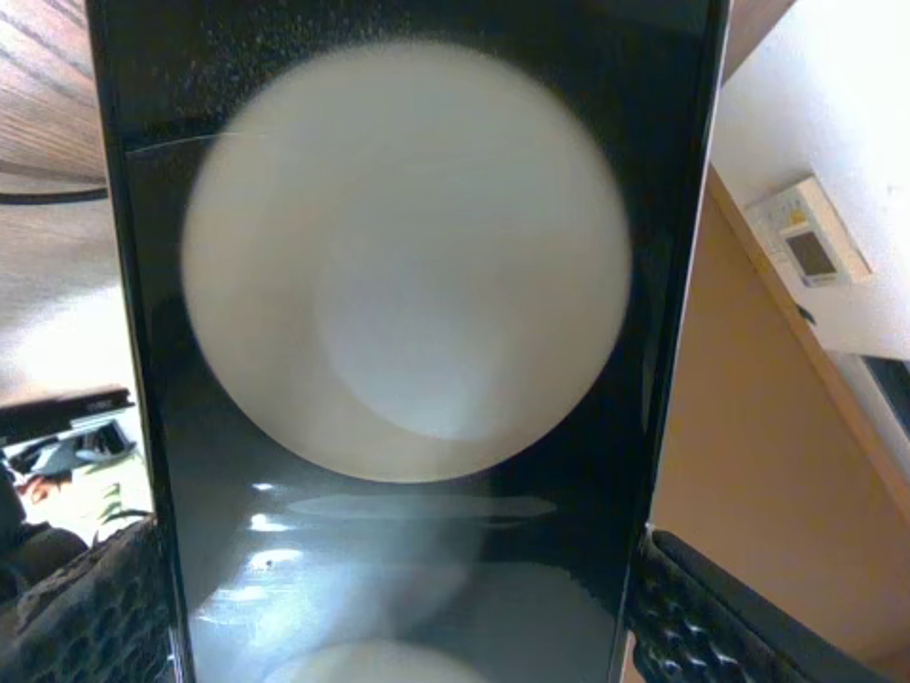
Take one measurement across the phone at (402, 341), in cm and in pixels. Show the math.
Real span: about 7.1 cm
Edge pixels: (133, 341), (675, 341)
Span in pixels = 675 - 133 = 542 px
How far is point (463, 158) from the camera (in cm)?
7.3
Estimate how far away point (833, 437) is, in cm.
83.8
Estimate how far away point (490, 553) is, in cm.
8.9
